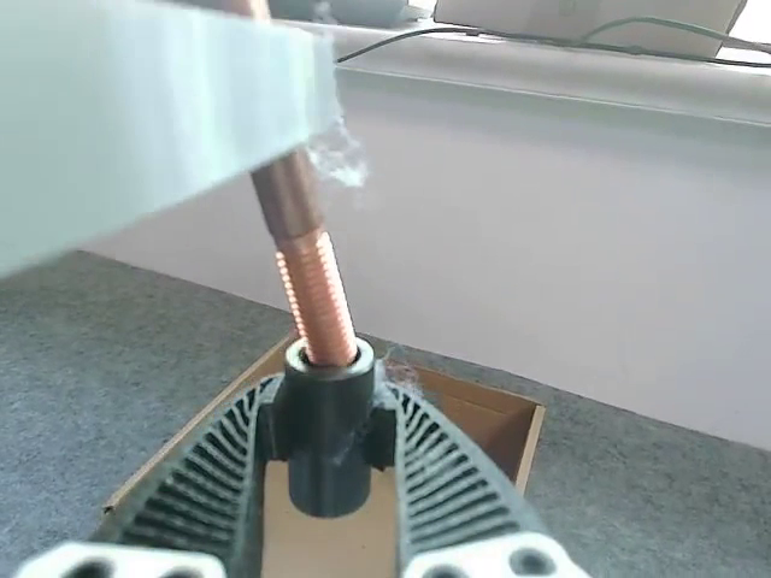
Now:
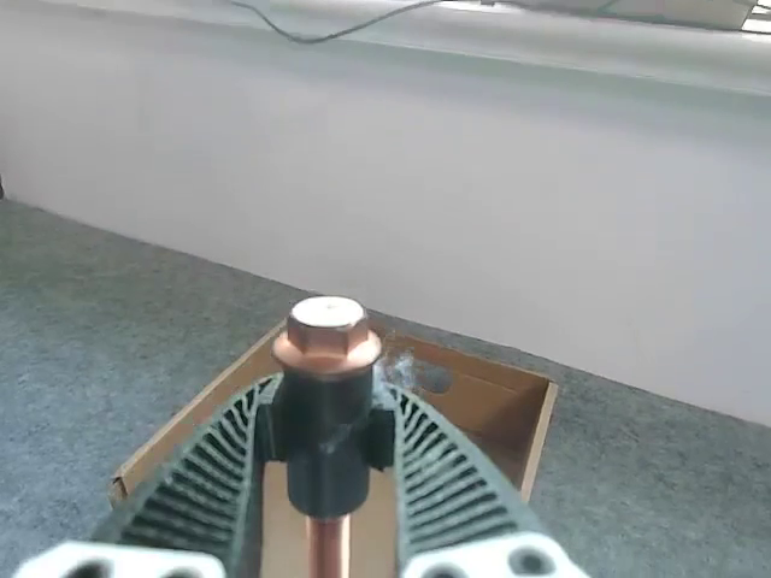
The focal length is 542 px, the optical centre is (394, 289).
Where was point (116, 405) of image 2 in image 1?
[107, 432]
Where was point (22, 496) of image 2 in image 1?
[12, 526]
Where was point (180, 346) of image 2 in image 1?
[172, 372]
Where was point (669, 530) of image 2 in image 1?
[656, 552]
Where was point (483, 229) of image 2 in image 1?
[471, 254]
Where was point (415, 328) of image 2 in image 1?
[405, 351]
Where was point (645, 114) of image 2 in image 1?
[624, 145]
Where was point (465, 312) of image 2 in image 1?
[455, 335]
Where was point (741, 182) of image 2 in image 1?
[718, 209]
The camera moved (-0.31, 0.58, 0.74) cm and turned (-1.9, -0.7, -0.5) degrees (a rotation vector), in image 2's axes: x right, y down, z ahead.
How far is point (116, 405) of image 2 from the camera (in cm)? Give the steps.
Match in image 1: (107, 432)
Lens distortion: small
Without the rotation = (107, 432) rotated by (1.9, 0.7, 0.5) degrees = (117, 410)
Parallax in y = 410 − 405 = 5 px, too small to triangulate
Depth by eye ≈ 41.6 cm
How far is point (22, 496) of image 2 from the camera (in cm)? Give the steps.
Match in image 1: (12, 526)
Lens distortion: small
Without the rotation = (12, 526) rotated by (1.9, 0.7, 0.5) degrees = (25, 500)
Parallax in y = 500 − 496 = 4 px, too small to triangulate
Depth by eye ≈ 33.7 cm
